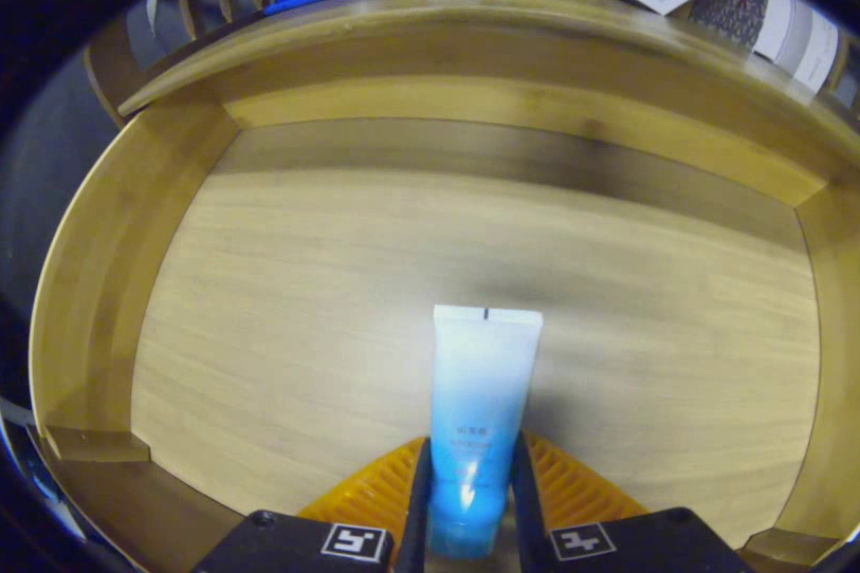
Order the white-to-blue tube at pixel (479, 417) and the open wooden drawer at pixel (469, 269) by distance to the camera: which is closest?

the white-to-blue tube

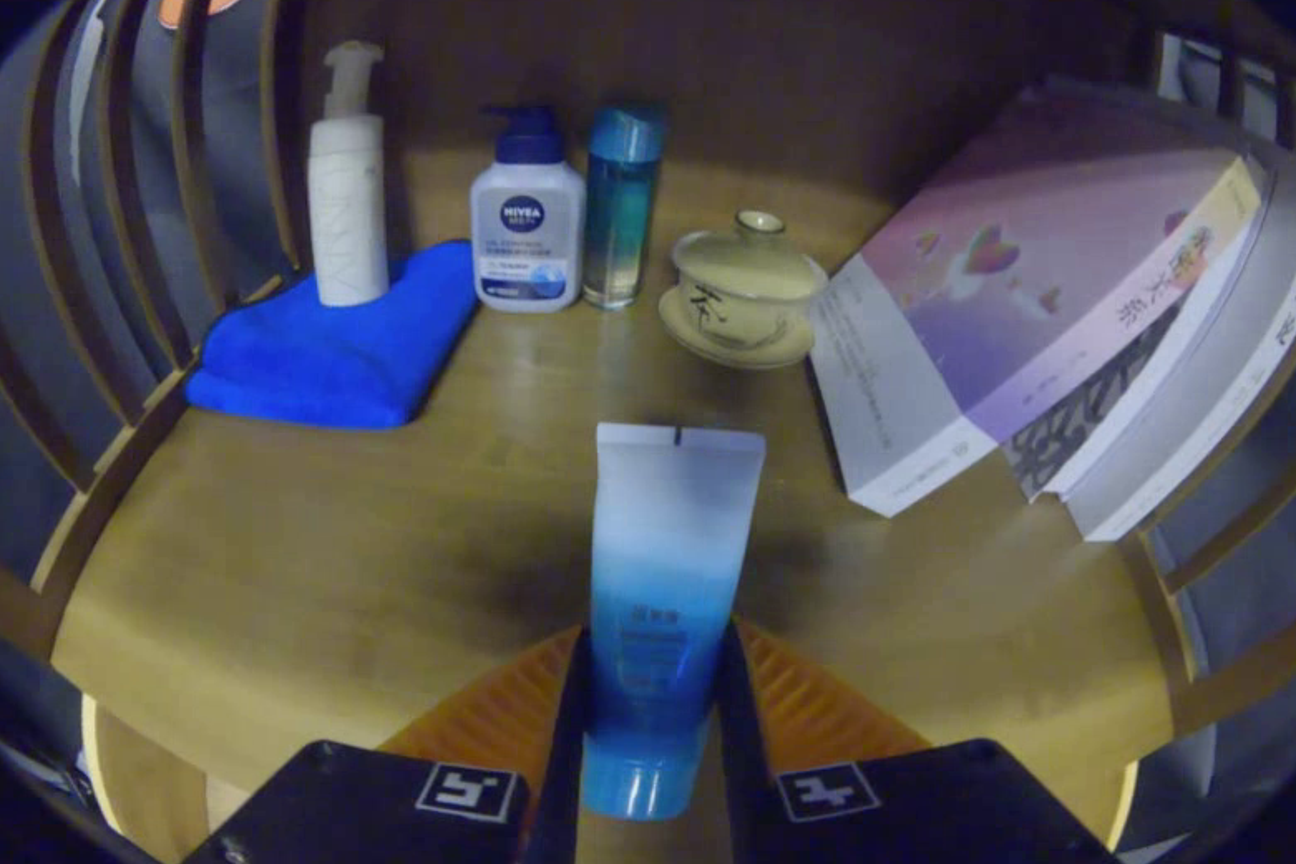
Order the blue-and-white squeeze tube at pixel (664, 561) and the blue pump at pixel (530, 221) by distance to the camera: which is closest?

the blue-and-white squeeze tube

